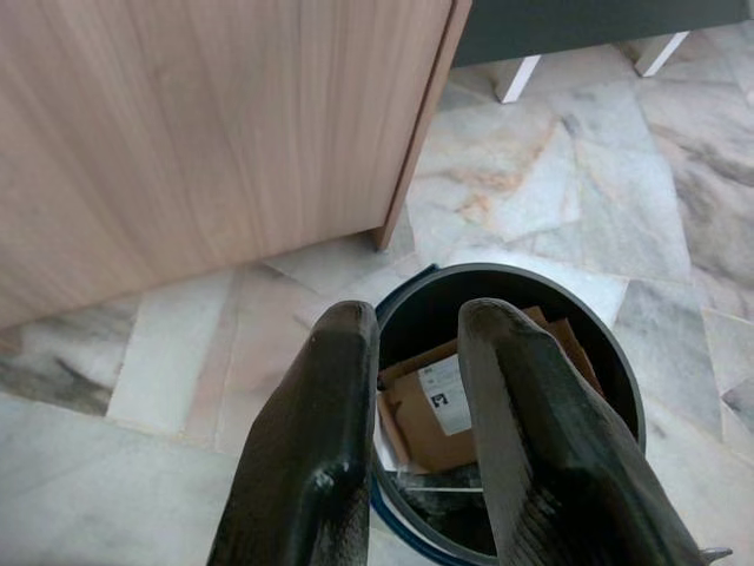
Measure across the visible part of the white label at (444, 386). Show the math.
Actual size ≈ 8.9 cm
Opposite edges: (436, 362), (459, 432)
Size in the image = √((459 − 436)² + (432 − 362)²) = 74 px
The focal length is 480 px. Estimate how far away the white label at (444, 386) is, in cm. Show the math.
Depth = focal length × actual size / size in the image = 480 × 8.9 / 74 = 57.7 cm
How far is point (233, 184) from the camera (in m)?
0.505
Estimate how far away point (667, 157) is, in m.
1.027
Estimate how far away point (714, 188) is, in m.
1.018
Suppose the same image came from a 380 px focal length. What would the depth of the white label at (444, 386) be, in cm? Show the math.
Depth = focal length × actual size / size in the image = 380 × 8.9 / 74 = 45.7 cm
